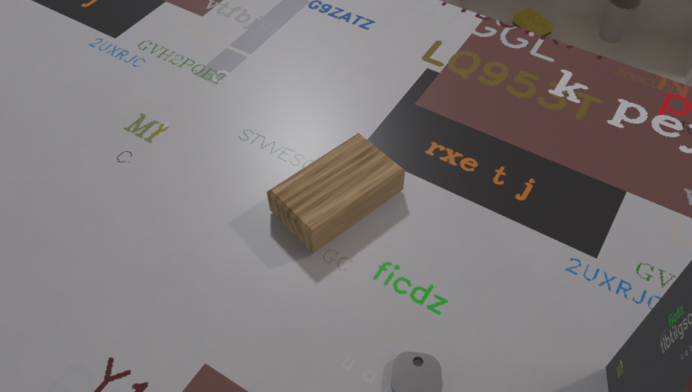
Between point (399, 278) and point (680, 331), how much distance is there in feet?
0.359

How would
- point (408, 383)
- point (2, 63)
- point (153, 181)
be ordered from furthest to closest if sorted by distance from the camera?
point (2, 63) > point (153, 181) > point (408, 383)

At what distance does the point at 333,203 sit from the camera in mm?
259

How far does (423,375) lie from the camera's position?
8.89 inches

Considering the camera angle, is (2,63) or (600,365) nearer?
(600,365)

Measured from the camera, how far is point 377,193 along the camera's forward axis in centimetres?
26.7

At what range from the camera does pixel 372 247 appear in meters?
0.265

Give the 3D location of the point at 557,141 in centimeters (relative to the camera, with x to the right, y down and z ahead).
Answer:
(10.4, -2.7, 30.2)

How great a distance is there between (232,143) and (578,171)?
16.7cm

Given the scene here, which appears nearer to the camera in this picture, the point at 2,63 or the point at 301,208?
the point at 301,208

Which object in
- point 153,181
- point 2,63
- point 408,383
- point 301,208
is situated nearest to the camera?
point 408,383

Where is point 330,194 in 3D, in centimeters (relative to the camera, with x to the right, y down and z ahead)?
(-0.6, -0.1, 26.2)

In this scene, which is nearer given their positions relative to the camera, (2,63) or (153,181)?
(153,181)

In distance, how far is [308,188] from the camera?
0.264 metres

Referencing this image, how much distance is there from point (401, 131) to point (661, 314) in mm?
155

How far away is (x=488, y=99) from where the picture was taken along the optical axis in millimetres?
321

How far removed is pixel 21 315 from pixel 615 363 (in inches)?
9.02

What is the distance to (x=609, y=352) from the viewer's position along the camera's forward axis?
234mm

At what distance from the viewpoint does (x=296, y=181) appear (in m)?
0.267

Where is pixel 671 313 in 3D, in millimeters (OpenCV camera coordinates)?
(95, 34, 180)

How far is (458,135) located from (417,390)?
13.3cm

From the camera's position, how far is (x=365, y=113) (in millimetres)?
315

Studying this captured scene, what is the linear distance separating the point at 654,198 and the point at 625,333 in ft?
0.242
